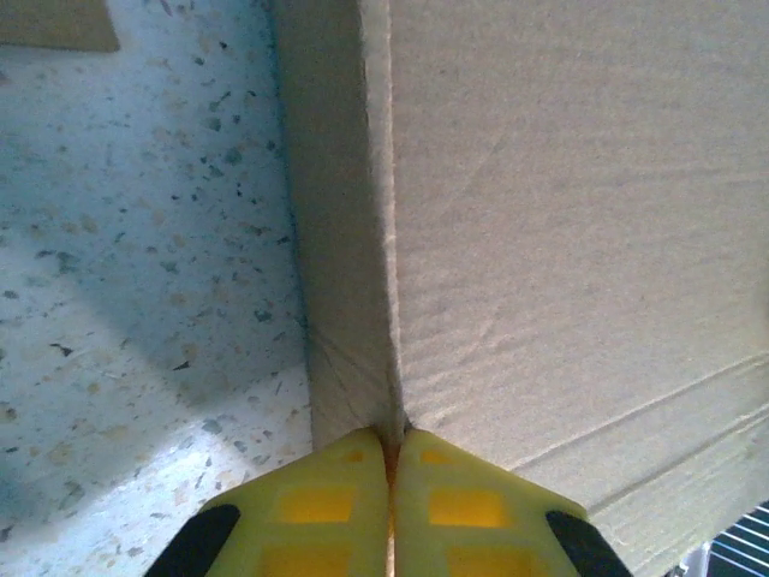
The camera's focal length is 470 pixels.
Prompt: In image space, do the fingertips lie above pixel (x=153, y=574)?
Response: Yes

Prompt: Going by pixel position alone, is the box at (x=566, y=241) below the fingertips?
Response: No

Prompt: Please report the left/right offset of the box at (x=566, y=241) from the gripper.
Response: Right 6.1 cm

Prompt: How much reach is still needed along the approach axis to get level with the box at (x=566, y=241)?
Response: About 8.8 cm

